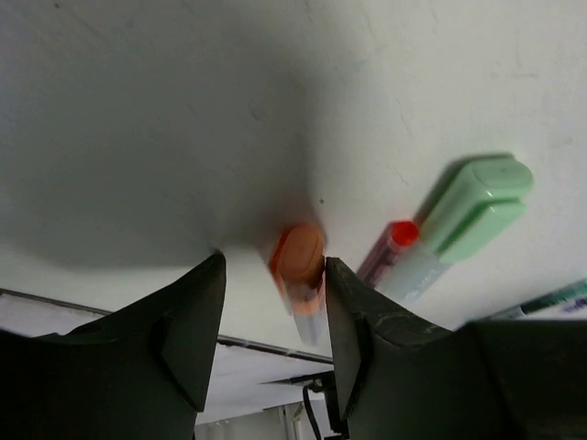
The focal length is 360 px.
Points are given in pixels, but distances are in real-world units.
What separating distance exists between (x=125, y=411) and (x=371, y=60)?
0.085 m

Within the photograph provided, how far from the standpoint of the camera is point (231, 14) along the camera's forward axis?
65mm

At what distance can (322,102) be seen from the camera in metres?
0.085

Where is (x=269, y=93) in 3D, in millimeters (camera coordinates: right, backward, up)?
(-4, -81, 29)

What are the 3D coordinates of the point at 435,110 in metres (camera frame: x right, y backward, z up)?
(0.039, -0.093, 0.029)

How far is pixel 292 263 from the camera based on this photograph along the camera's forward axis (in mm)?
128

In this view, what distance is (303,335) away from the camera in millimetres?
199

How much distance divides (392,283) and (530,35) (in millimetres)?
124

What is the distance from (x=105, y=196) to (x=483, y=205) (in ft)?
0.377

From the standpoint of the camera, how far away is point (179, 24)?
6.5cm

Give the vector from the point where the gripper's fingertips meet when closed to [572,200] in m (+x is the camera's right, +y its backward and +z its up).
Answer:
(0.126, 0.000, 0.027)

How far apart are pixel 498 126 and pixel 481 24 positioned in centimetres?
3.8

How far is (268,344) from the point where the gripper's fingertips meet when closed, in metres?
0.165

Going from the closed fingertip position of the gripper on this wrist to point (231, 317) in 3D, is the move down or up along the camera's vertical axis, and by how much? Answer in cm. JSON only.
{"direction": "down", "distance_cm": 4.0}

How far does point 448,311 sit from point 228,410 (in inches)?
23.00

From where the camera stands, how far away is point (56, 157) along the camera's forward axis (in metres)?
0.088

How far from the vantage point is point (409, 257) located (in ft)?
0.512

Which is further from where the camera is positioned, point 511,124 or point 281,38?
point 511,124

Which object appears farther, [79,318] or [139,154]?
[79,318]

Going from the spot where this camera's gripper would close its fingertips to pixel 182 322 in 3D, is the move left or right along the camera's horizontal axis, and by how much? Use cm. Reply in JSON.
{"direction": "left", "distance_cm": 2.1}

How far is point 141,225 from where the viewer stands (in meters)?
0.119

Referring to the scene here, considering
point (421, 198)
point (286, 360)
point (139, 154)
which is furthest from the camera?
point (286, 360)

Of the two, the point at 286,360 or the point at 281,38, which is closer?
the point at 281,38

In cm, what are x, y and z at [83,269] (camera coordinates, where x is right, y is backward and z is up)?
(-7.9, -13.9, -1.8)

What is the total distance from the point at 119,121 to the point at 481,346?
0.082 meters

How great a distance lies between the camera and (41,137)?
0.082 m

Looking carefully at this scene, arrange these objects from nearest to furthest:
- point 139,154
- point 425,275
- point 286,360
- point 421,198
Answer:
point 139,154 < point 421,198 < point 425,275 < point 286,360
